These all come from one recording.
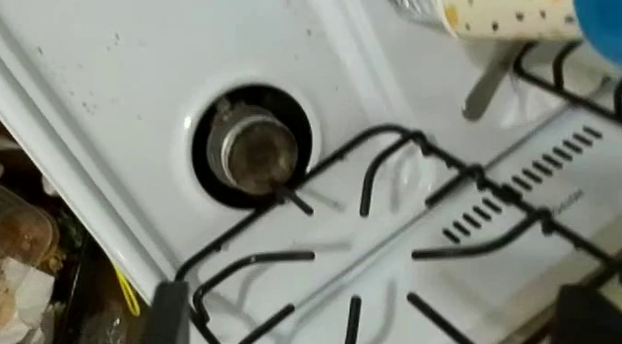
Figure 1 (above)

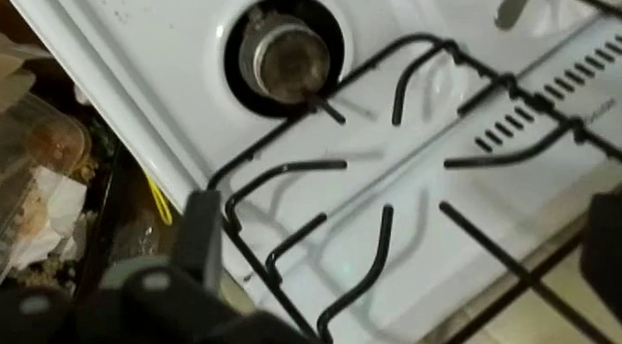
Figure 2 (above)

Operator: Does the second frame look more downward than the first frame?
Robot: Yes.
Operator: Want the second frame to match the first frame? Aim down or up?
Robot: Up.
